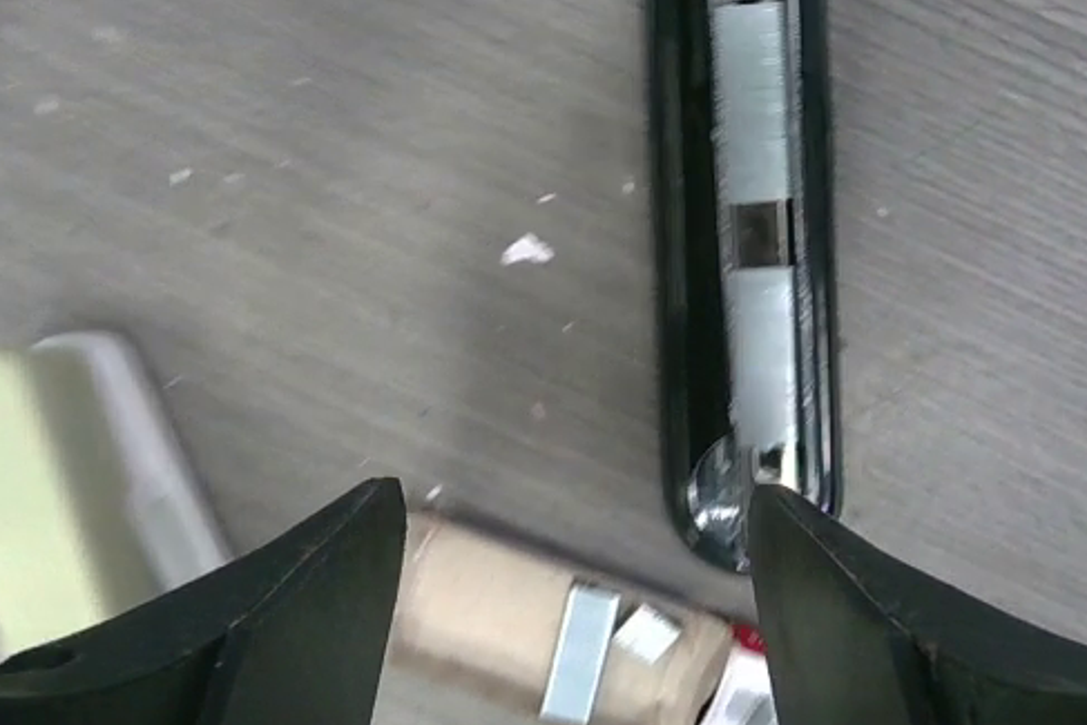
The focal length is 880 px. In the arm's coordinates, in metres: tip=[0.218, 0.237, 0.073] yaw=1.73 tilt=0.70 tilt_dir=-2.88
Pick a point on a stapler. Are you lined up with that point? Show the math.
Stapler: pixel (739, 97)
Spot straight below the gripper: (600, 427)
Gap right in the image ≈ 0.028 m
Gap up in the image ≈ 0.071 m
Image right, in the arm's axes = (cos(yaw), sin(yaw)) = (cos(1.73), sin(1.73)) = (-0.159, 0.987)
Image up, in the arm's axes = (-sin(yaw), cos(yaw)) = (-0.987, -0.159)
Move = gap right × image right + gap up × image up = 0.028 × (-0.159, 0.987) + 0.071 × (-0.987, -0.159) = (-0.075, 0.016) m
Target = tip + move = (0.218, 0.237) + (-0.075, 0.016) = (0.143, 0.253) m
Length of the move = √((-0.075)² + 0.016²) = 0.077 m
Lined up (within 0.02 m)? 0.077 ≥ 0.02, so no
